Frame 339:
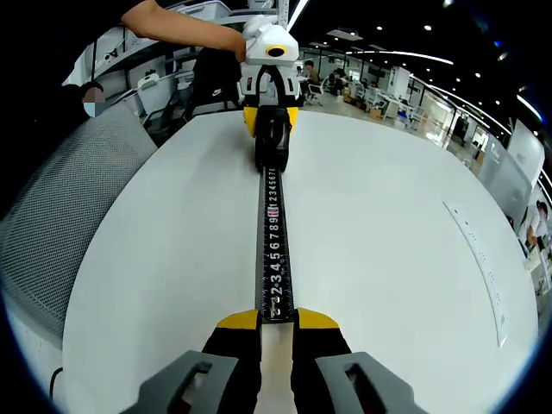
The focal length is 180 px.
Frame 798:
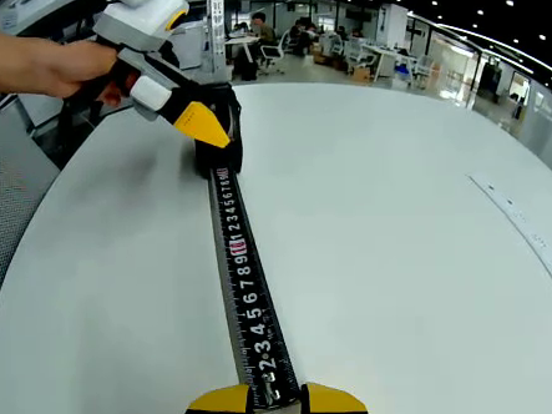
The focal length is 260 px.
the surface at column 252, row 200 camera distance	0.23 m
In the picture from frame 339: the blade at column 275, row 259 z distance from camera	0.14 m
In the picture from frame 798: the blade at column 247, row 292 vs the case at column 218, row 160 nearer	the blade
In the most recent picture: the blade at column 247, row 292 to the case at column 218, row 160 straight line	0.14 m
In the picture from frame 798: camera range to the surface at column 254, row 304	0.14 m
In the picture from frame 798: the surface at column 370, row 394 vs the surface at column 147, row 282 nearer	the surface at column 370, row 394
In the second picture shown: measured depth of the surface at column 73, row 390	0.09 m
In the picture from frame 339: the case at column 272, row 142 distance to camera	0.21 m
